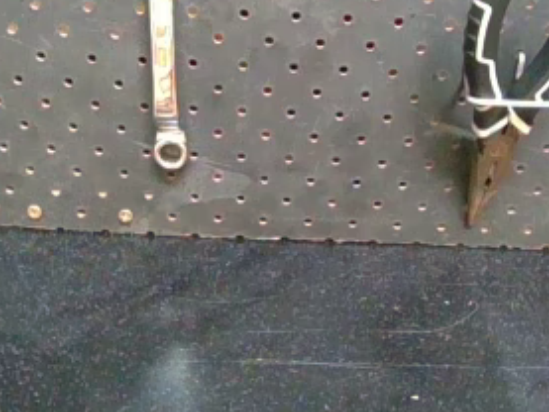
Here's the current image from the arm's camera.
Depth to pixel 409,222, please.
37.7 cm or so.
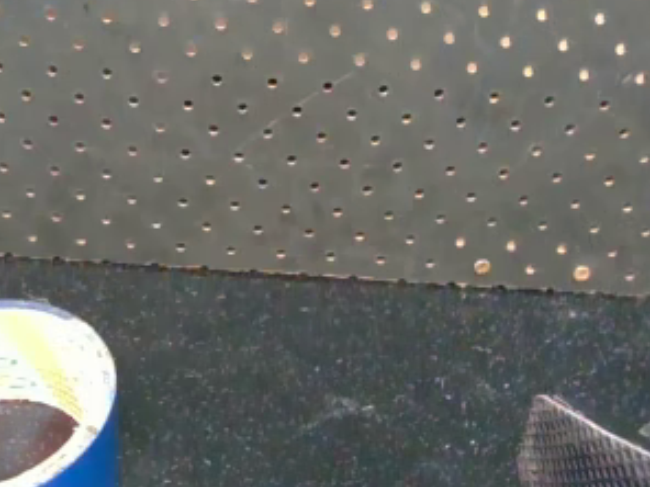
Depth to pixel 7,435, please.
26.8 cm or so.
